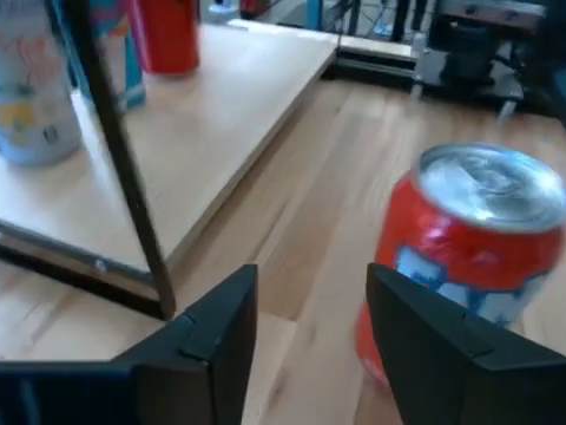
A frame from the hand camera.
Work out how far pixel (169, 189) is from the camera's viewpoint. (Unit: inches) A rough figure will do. 10 in from the camera.
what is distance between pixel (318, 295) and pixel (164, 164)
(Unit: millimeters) My estimate is 142 mm.
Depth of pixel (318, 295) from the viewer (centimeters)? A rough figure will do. Somewhere near 25 cm.
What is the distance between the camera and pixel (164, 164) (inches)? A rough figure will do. 11 in from the camera.
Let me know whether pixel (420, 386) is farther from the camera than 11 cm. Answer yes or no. no
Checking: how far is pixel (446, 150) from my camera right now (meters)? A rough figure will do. Maybe 0.15 m.
